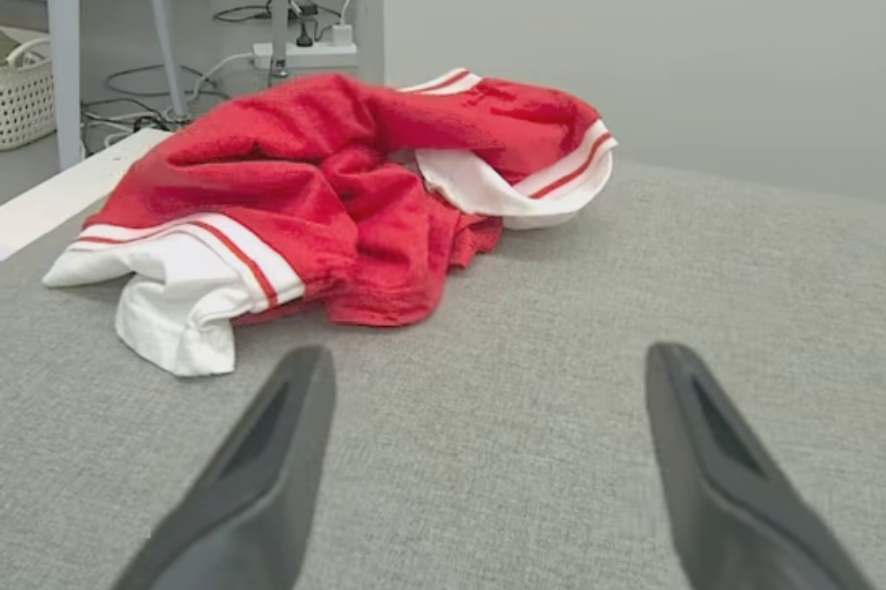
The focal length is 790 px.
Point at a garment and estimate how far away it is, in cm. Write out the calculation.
Pixel: (336, 192)
Opposite edges: (46, 283), (610, 133)
Size in pixels = sqrt((610 - 46)^2 + (283 - 133)^2) = 584 px
True size ≈ 27.0 cm
Distance from the camera = focal length * true size / size in pixels = 790 * 27.0 / 584 = 36.5 cm
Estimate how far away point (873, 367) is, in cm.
31.7
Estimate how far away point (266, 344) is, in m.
0.31
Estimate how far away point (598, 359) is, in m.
0.32
